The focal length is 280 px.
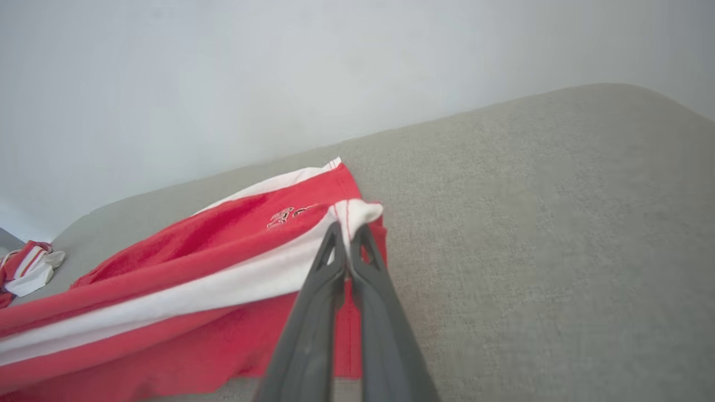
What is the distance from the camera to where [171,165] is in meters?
0.67

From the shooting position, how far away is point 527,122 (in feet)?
1.03

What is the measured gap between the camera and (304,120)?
0.56 m

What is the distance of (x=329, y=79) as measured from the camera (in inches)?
19.77

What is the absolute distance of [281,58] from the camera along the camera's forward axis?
487 mm

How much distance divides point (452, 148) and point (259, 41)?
400mm

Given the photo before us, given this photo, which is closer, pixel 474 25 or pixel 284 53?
pixel 474 25

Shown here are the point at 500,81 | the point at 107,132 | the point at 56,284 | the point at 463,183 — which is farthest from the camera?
the point at 107,132

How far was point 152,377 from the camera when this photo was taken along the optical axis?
208 millimetres

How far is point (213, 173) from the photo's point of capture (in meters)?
0.67

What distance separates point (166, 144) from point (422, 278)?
27.18 inches

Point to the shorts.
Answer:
[167, 301]

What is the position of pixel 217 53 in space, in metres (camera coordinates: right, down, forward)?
(-0.258, -0.310, 0.489)

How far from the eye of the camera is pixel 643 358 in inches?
5.37

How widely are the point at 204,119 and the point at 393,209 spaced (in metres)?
0.52

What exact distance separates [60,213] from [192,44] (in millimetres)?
805

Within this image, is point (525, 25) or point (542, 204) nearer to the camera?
point (542, 204)

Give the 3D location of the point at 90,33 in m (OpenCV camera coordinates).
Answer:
(-0.509, -0.358, 0.479)
